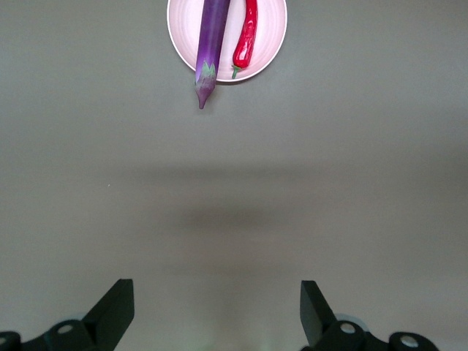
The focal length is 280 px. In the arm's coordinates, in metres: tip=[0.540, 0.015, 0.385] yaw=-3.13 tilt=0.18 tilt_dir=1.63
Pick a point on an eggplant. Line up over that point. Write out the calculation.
Eggplant: pixel (202, 71)
Where the gripper would land: (228, 157)
Offset right in the picture ≈ -0.037 m
Offset up in the picture ≈ 0.149 m
Picture right, in the arm's axes = (cos(yaw), sin(yaw)) = (cos(-3.13), sin(-3.13)) = (-1.000, -0.012)
Picture up, in the arm's axes = (-sin(yaw), cos(yaw)) = (0.012, -1.000)
Move = offset right × picture right + offset up × picture up = -0.037 × (-1.000, -0.012) + 0.149 × (0.012, -1.000) = (0.039, -0.149) m
New position = tip + move = (0.540, 0.015) + (0.039, -0.149) = (0.579, -0.134) m
Distance to move = √(0.039² + (-0.149)²) = 0.154 m
Lined up already (within 0.02 m)? 0.154 ≥ 0.02, so no
